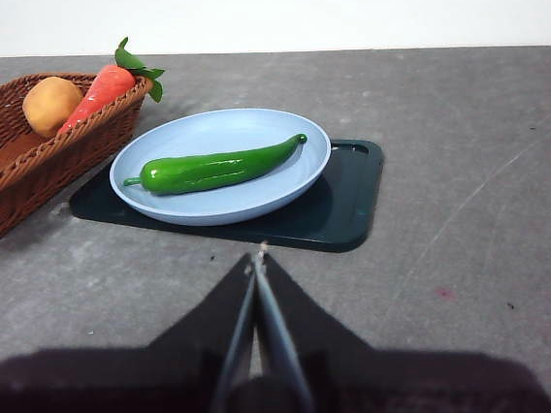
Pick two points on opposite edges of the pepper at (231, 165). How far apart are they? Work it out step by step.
Actual size ≈ 15.3 cm
Endpoints: (124, 185), (291, 155)
Apparent size = √((291 - 124)² + (185 - 155)²) = 170 px
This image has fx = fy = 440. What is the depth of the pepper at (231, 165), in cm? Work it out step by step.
Depth = focal length · actual size / apparent size = 440 · 15.3 / 170 = 39.6 cm
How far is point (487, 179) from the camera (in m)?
0.368
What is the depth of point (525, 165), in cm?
37.9
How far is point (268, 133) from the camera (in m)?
0.450
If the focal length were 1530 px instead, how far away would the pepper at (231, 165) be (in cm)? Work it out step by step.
Depth = focal length · actual size / apparent size = 1530 · 15.3 / 170 = 137.7 cm
